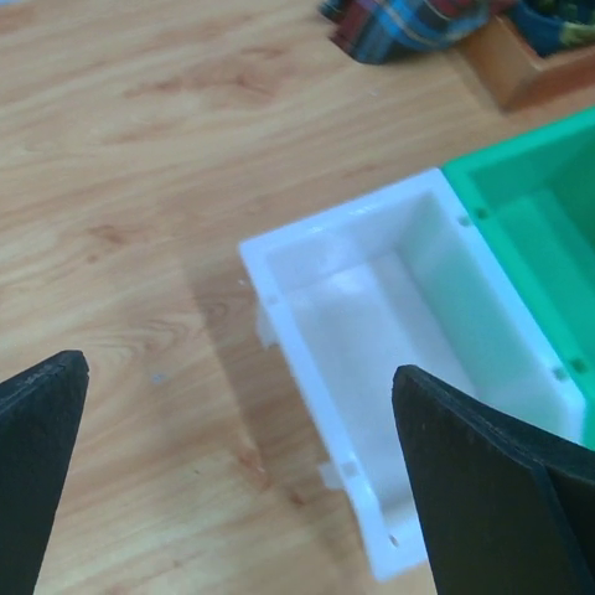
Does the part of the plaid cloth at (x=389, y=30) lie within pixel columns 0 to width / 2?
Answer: no
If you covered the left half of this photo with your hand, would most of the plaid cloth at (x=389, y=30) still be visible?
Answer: yes
